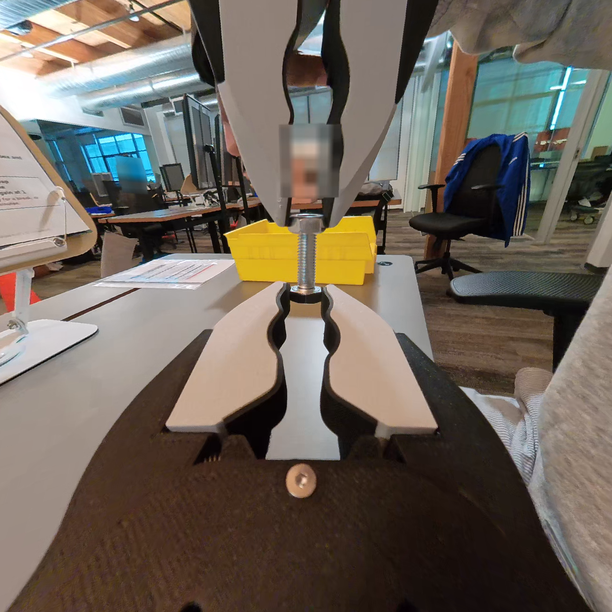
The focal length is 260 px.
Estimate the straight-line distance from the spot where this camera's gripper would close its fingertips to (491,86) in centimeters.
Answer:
651.2

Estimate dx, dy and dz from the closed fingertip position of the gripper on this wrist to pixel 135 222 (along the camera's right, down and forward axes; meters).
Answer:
(-1.517, -0.738, 2.148)

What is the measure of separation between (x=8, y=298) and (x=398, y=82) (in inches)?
129.34

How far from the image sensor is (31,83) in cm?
498.5

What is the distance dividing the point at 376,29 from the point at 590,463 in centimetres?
24.6

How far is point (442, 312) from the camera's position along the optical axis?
1.850m

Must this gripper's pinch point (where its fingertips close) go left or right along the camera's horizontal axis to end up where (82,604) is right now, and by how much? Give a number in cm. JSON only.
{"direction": "left", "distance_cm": 3.1}

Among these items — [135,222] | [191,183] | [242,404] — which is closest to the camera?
[242,404]

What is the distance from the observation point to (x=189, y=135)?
976 millimetres

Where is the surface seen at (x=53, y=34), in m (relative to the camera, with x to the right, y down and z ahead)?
(-4.028, -4.328, 4.100)

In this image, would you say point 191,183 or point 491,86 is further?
point 491,86

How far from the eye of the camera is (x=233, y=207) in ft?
10.016

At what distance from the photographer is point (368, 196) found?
65.68 inches

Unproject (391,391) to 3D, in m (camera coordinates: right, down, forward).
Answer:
(0.024, 0.024, 0.072)

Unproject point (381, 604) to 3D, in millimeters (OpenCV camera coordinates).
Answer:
(11, 43, 37)

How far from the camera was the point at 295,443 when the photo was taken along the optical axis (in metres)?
0.207

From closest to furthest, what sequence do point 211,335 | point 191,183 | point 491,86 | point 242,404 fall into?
point 242,404, point 211,335, point 191,183, point 491,86

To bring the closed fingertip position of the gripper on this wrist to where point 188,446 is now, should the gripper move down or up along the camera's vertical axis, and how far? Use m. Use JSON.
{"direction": "down", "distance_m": 0.042}

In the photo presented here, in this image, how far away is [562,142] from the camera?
390.5 centimetres

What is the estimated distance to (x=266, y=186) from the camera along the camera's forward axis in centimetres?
11.0

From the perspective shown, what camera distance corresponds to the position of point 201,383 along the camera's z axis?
0.244 ft

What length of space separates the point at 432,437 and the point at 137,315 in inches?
19.84

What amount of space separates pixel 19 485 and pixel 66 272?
4673mm

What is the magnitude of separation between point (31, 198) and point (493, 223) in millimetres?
2520

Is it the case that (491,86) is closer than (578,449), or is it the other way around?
(578,449)

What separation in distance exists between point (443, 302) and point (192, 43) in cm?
218.2

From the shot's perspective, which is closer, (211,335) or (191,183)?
(211,335)
